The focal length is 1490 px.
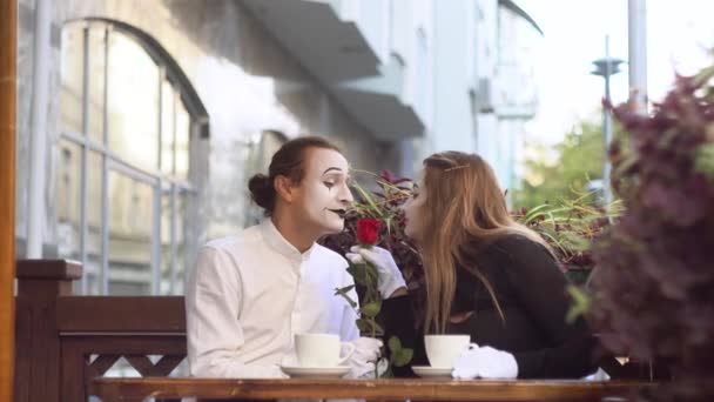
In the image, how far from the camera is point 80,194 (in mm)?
9727

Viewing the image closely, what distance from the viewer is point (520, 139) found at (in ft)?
183

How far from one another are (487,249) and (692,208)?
192cm

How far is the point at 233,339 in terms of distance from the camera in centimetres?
420

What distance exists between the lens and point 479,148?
32.8 meters

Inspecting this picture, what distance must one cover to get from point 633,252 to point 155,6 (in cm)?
885

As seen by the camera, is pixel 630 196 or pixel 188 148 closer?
pixel 630 196

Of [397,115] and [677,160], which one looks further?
[397,115]

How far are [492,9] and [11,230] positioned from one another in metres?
6.01

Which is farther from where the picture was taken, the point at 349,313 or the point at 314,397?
the point at 349,313

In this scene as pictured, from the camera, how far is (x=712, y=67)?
8.50 feet

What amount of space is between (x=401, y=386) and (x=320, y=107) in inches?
565

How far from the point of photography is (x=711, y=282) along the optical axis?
2299 millimetres

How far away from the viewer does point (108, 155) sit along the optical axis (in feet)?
34.1

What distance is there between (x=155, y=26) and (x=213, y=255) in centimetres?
680

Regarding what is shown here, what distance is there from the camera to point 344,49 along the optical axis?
15.8 meters

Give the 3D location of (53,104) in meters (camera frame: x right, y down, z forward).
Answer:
(-1.71, -0.55, 8.38)

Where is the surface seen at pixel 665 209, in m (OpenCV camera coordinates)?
(0.47, 0.01, 2.27)

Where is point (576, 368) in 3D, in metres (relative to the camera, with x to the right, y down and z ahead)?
(0.57, 0.44, 3.89)

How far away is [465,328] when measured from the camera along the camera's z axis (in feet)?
13.5

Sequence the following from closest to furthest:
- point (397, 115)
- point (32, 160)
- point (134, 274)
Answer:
1. point (32, 160)
2. point (134, 274)
3. point (397, 115)

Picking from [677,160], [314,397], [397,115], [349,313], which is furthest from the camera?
[397,115]

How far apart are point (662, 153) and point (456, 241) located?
72.7 inches
